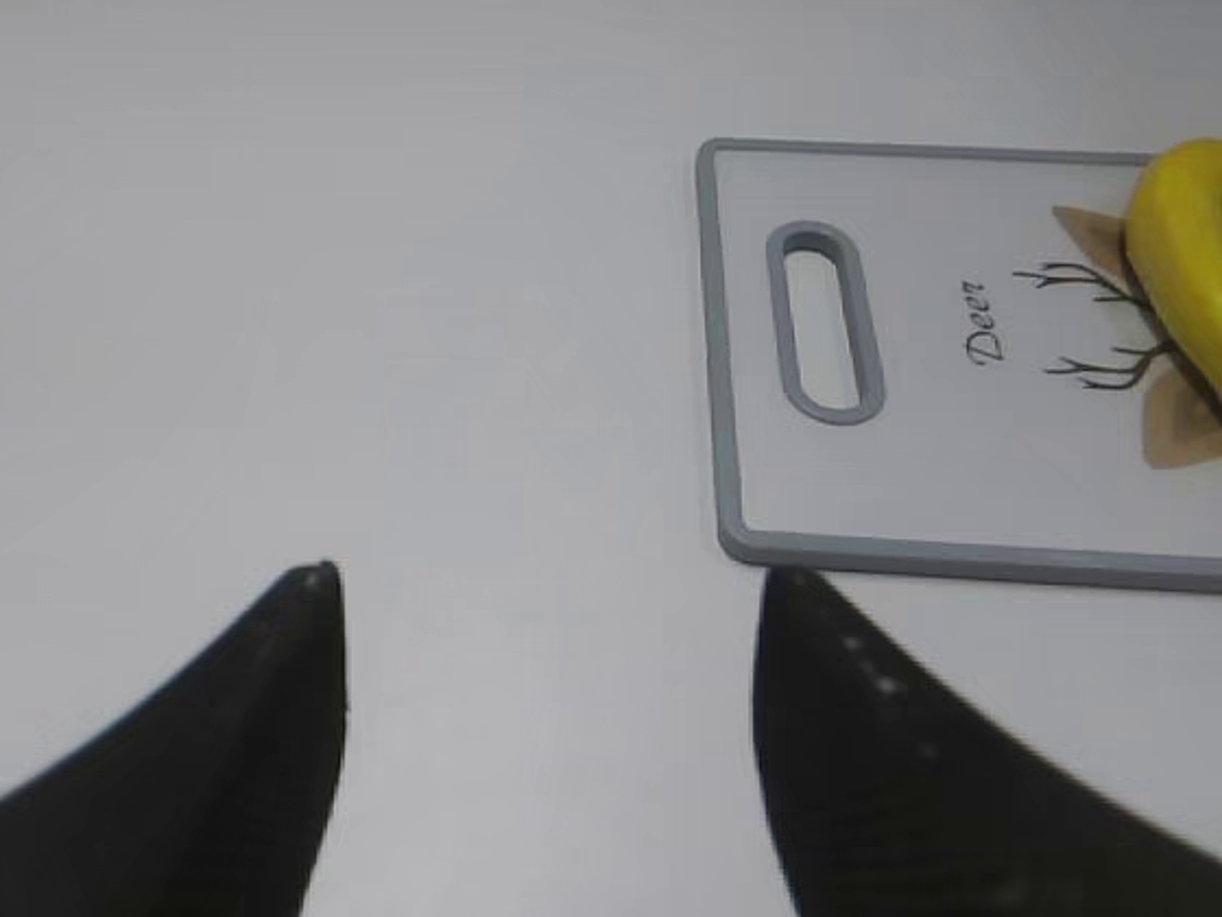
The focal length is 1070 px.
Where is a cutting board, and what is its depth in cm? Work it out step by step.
Position in the image: (967, 437)
Opposite edges: (711, 354), (1182, 373)
Size in the image = √((1182 − 711)² + (373 − 354)²) = 471 px
Real size ≈ 18.4 cm
Distance from the camera = focal length × real size / size in the image = 1070 × 18.4 / 471 = 41.8 cm
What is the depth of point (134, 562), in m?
0.372
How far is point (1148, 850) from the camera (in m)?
0.068
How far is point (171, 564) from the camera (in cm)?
37.2
